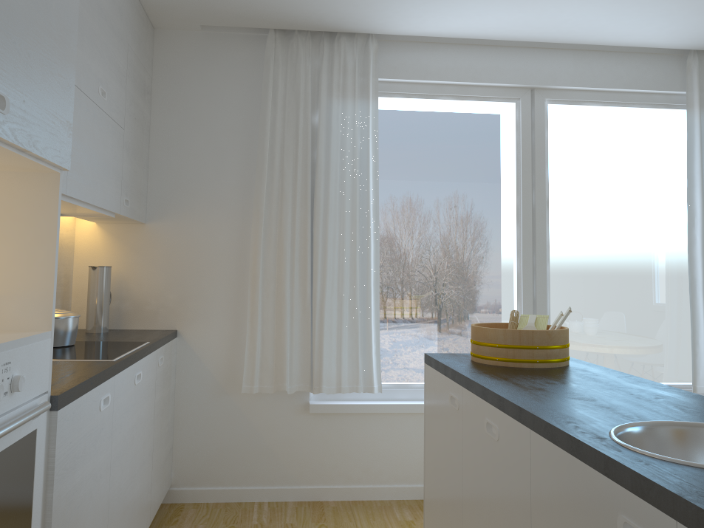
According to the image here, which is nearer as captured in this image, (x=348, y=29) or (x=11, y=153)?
(x=11, y=153)

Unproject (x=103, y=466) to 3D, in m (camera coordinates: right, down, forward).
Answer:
(-0.84, 0.68, 2.24)

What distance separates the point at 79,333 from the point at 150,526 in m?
1.04

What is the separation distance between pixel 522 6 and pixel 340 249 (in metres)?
1.64

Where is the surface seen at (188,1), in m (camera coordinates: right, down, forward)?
(-0.86, -1.38, 3.34)

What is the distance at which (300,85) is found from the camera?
12.3 ft

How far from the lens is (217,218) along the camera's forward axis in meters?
3.77

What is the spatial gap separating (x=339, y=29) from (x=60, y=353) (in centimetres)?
232

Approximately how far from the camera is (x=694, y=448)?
1538 millimetres

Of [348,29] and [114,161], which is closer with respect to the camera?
[114,161]

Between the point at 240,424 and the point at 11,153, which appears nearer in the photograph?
the point at 11,153

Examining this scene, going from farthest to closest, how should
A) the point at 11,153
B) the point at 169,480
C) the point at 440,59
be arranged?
the point at 440,59
the point at 169,480
the point at 11,153

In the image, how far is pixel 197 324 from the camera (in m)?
3.75

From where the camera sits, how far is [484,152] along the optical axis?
404 cm

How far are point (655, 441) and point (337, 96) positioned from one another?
9.02 ft

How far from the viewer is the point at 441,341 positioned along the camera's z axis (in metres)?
4.00

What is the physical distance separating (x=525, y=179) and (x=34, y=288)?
3.06m

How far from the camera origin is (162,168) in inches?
147

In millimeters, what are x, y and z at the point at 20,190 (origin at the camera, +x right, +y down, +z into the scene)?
(-887, -197, 1723)

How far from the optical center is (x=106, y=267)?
350 centimetres

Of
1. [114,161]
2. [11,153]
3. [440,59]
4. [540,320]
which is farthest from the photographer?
[440,59]

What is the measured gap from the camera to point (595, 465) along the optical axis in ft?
4.33

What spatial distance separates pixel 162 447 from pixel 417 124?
2.34 meters
